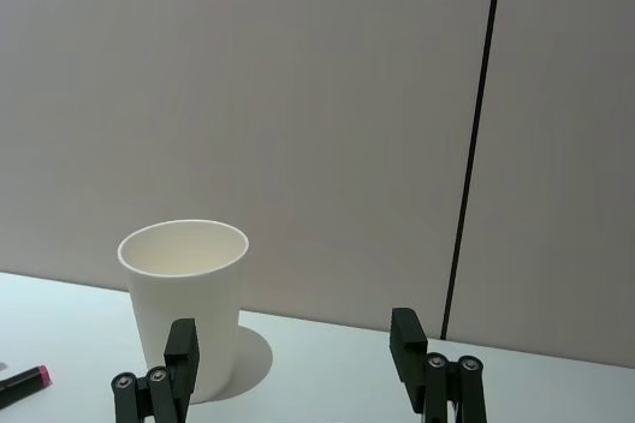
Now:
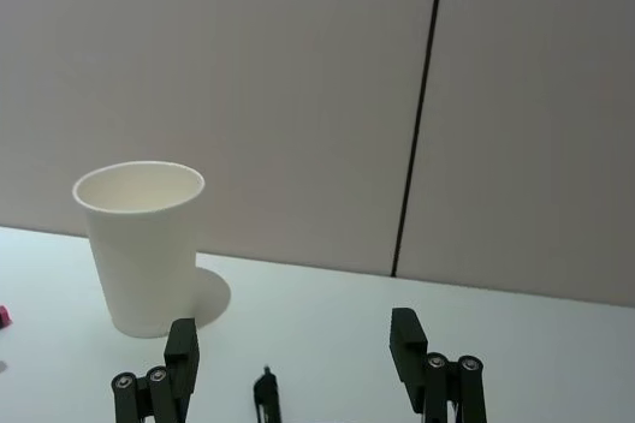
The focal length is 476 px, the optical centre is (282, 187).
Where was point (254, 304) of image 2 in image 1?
[298, 368]
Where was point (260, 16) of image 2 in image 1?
[304, 75]
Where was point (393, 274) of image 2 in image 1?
[443, 337]
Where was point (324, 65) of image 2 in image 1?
[368, 122]
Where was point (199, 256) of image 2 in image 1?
[242, 314]
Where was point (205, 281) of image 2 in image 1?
[247, 342]
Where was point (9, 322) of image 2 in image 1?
[49, 383]
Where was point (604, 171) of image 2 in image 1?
out of view
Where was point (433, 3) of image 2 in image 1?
[481, 59]
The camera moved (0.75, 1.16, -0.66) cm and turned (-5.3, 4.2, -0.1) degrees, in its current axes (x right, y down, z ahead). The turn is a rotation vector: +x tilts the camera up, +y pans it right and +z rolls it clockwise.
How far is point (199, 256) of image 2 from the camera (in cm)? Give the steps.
Match in image 1: (242, 314)
Lens distortion: small
Without the rotation = (242, 314) rotated by (5.3, -4.2, 0.1) degrees = (208, 269)
Disparity in y = 269 - 256 = 13 px
Pixels from centre = 269 - 187 = 82 px
Depth = (focal length × move down - pixels from centre × move ahead) / disparity = (476 × 1.16 - 82 × (-0.66)) / 13 = (552.16 - (-54.12)) / 13 = 606.28 / 13 = 46.6 cm
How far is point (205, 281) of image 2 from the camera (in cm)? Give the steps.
Match in image 1: (247, 342)
Lens distortion: small
Without the rotation = (247, 342) rotated by (5.3, -4.2, 0.1) degrees = (213, 296)
Disparity in y = 296 - 281 = 15 px
Pixels from centre = 296 - 187 = 109 px
Depth = (focal length × move down - pixels from centre × move ahead) / disparity = (476 × 1.16 - 109 × (-0.66)) / 15 = (552.16 - (-71.94)) / 15 = 624.1 / 15 = 41.6 cm
